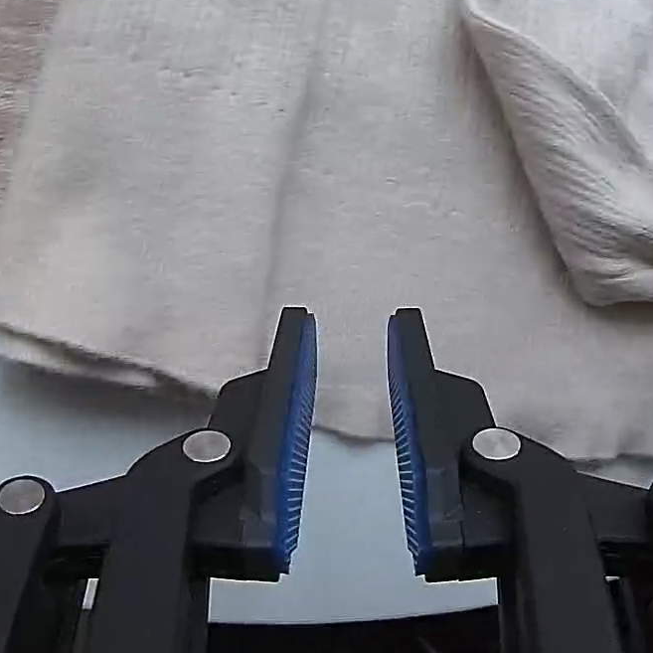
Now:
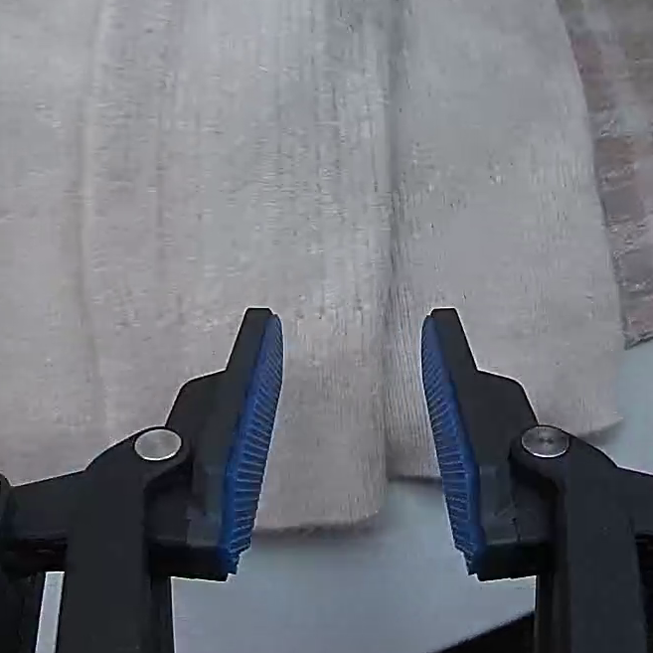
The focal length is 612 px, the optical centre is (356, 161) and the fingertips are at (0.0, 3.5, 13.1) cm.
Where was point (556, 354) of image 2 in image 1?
[643, 398]
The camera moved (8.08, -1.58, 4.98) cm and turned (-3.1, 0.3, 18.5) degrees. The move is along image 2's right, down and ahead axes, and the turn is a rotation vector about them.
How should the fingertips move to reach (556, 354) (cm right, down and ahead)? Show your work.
In image 1: (643, 398)
Lens distortion: too large to triangulate
Depth by eye ≈ 16.1 cm
Right of the camera ≈ 5.7 cm
Down from the camera ≈ 5.5 cm
Offset = (right, down, depth) − fingertips = (5.7, 5.5, 16.1) − (0.0, 3.5, 13.1) = (5.7, 2.0, 3.0) cm
Between the fingers? no
